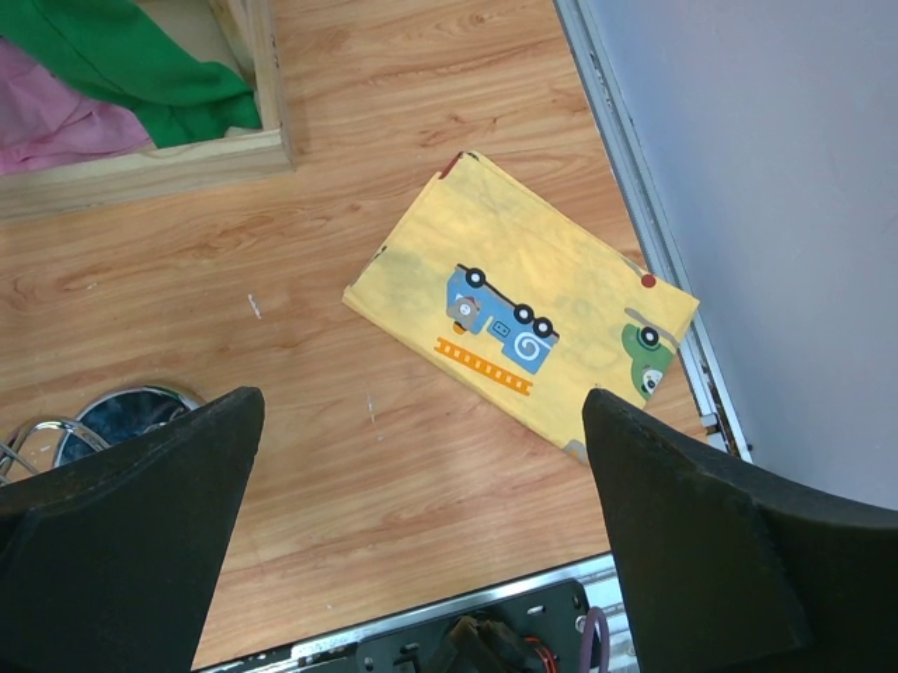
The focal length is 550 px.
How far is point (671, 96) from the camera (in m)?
0.525
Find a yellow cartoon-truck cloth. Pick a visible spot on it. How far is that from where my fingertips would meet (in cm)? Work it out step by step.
Where the fingertips would meet: pixel (421, 404), depth: about 14.9 cm
Yellow cartoon-truck cloth: pixel (484, 279), depth: about 50.9 cm
Ahead = object depth - fingertip depth = 50.9 - 14.9 = 36.0 cm
Right of the fingertips: about 4.4 cm
Down from the fingertips: about -6.9 cm
Total distance = sqrt(ahead^2 + right^2 + down^2) = sqrt(36.0^2 + 4.4^2 + (-6.9)^2) = 36.9 cm
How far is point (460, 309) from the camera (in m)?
0.500
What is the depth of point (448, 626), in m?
0.455
